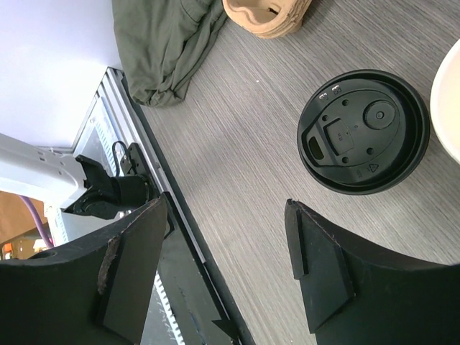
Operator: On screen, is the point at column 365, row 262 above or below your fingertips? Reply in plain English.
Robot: In the photo, the point at column 365, row 262 is below the fingertips.
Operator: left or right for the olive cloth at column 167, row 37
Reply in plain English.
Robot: The olive cloth at column 167, row 37 is positioned to the gripper's left.
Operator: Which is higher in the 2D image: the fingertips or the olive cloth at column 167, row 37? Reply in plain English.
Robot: In the 2D image, the olive cloth at column 167, row 37 appears higher than the fingertips.
